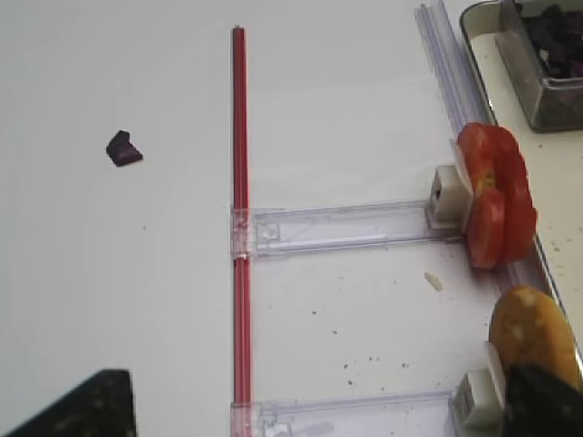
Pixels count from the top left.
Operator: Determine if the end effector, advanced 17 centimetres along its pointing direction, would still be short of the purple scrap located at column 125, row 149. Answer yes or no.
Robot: Yes.
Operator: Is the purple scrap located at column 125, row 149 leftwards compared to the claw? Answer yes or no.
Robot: Yes.
